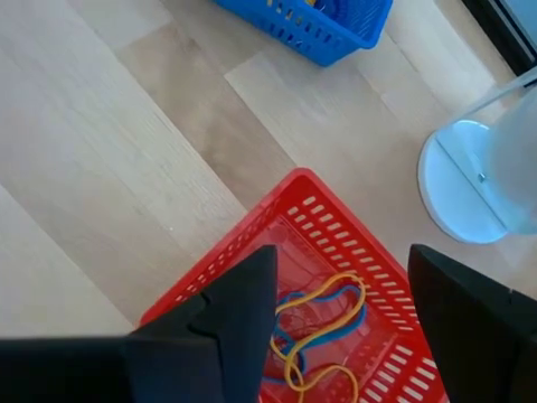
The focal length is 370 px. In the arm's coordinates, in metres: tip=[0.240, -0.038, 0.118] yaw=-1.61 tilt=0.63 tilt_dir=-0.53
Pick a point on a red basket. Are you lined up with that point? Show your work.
Red basket: pixel (305, 224)
Going straight down, the gripper lands at: (262, 265)
Error right in the image ≈ 0.024 m
Error up in the image ≈ 0.026 m
Image right, in the arm's axes = (cos(yaw), sin(yaw)) = (cos(-1.61), sin(-1.61)) = (-0.039, -0.999)
Image up, in the arm's axes = (-sin(yaw), cos(yaw)) = (0.999, -0.039)
Move = error right * image right + error up * image up = 0.024 * (-0.039, -0.999) + 0.026 * (0.999, -0.039) = (0.025, -0.025) m
Target = tip + move = (0.240, -0.038) + (0.025, -0.025) = (0.265, -0.063) m
Distance to move = sqrt(0.025^2 + (-0.025)^2) = 0.035 m
Lined up (within 0.02 m)? 0.035 >= 0.02, so no
